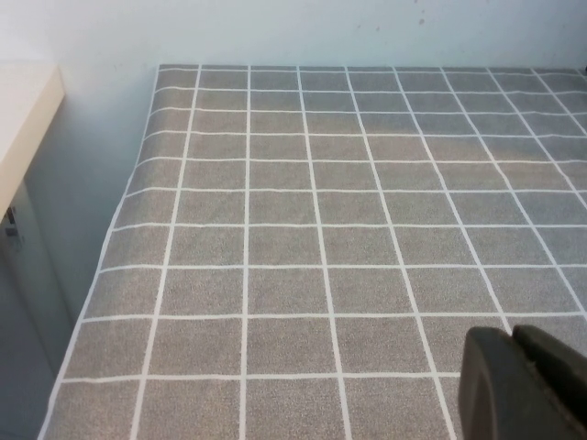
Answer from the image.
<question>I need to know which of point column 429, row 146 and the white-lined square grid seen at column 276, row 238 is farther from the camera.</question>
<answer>point column 429, row 146</answer>
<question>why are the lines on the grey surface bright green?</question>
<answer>they're white, not green</answer>
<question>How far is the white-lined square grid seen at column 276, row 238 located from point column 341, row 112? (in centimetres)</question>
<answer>19.1 cm</answer>
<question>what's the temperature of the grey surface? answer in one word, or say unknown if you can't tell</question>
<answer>unknown</answer>
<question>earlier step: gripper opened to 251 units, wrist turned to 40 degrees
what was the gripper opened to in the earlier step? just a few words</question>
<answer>251 units</answer>
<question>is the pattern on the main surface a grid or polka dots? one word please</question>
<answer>grid</answer>
